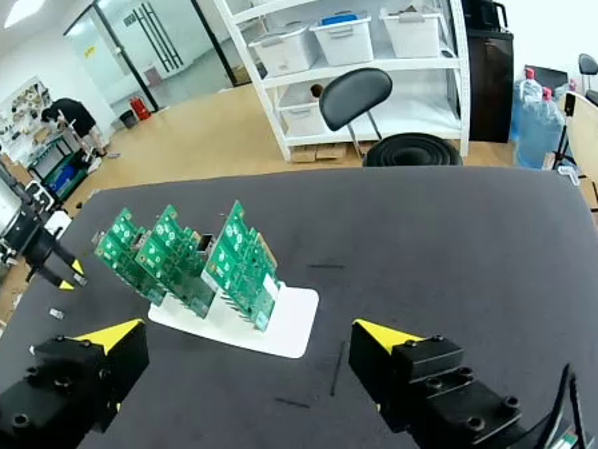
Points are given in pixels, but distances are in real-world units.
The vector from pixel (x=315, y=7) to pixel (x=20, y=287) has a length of 11.1 ft.
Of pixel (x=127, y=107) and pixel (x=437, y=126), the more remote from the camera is pixel (x=127, y=107).
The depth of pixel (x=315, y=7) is 4.4 ft.
